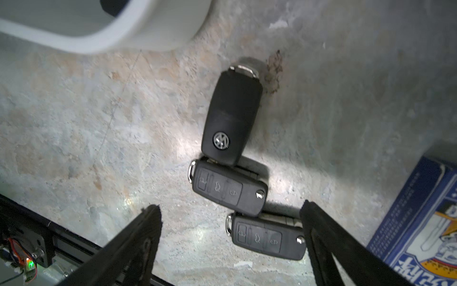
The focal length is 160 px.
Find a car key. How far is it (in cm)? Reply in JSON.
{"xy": [235, 100], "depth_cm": 11.4}
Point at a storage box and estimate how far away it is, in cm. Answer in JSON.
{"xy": [413, 241], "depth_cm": 10.6}
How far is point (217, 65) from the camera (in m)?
0.125
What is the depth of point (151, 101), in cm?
14.3
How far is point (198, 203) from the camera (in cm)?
15.7
